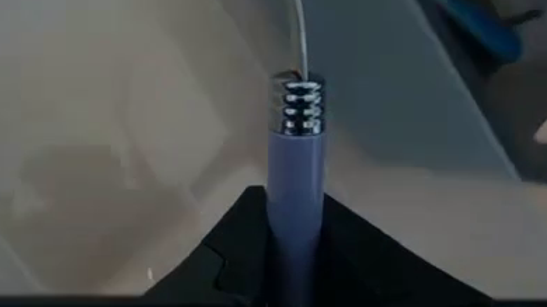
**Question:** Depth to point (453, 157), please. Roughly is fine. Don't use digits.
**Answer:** one hundred sixty-four millimetres

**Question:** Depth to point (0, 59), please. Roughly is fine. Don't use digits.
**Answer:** one hundred fifty-three millimetres

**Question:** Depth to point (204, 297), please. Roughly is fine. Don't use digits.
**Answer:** fifty-eight millimetres

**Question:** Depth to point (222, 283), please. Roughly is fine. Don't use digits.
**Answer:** sixty-two millimetres

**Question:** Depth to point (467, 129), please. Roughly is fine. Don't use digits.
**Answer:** one hundred fifty millimetres

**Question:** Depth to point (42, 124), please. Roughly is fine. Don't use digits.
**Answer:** one hundred fifty-eight millimetres

